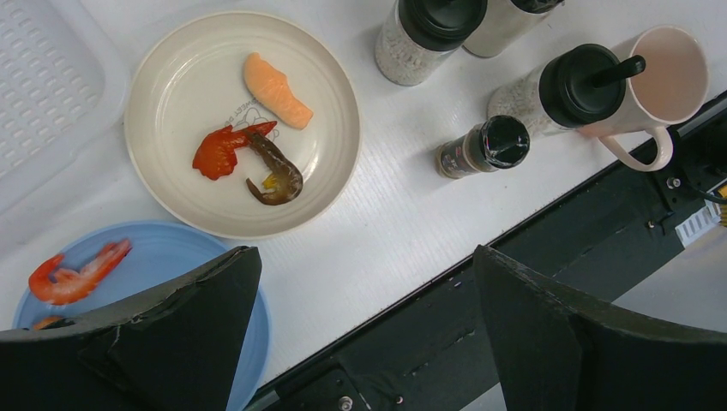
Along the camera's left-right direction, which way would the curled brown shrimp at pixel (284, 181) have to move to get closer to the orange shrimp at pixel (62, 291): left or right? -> left
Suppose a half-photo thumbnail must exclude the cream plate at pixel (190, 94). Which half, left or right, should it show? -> right
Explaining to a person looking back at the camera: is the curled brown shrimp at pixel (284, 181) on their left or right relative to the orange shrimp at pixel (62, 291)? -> left
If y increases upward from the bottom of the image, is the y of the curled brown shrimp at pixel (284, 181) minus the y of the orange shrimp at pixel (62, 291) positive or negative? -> positive
